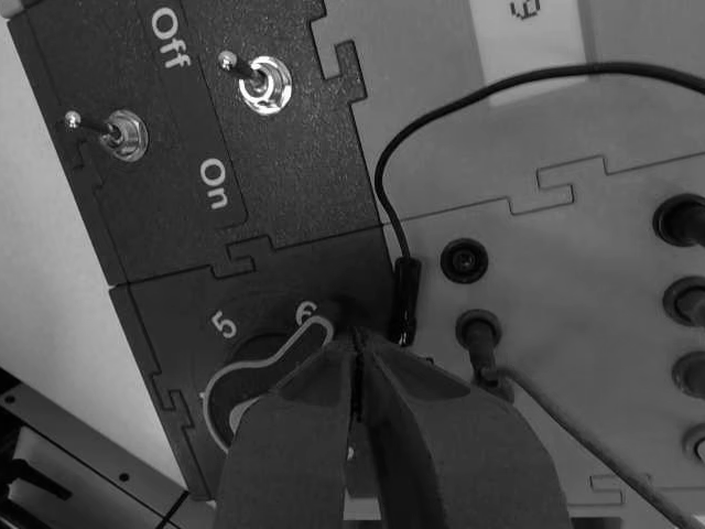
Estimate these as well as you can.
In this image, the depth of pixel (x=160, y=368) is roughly 18.0 cm.
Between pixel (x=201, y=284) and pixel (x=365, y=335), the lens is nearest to pixel (x=365, y=335).
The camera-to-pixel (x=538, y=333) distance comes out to 14.4 cm.
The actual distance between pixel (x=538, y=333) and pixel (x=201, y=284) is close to 11.3 cm.
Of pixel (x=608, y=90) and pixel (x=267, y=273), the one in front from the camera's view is pixel (x=608, y=90).
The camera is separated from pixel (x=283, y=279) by 15.8 cm.
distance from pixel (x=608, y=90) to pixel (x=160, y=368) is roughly 17.5 cm
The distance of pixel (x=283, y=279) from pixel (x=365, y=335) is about 4.1 cm.
